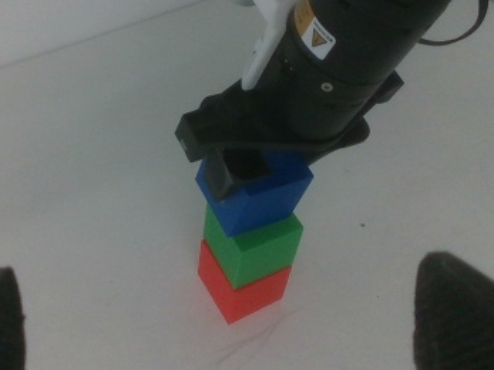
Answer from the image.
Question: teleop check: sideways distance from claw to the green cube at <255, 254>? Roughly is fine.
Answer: 3 centimeters to the right

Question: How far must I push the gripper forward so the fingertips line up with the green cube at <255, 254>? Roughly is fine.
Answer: about 28 centimeters

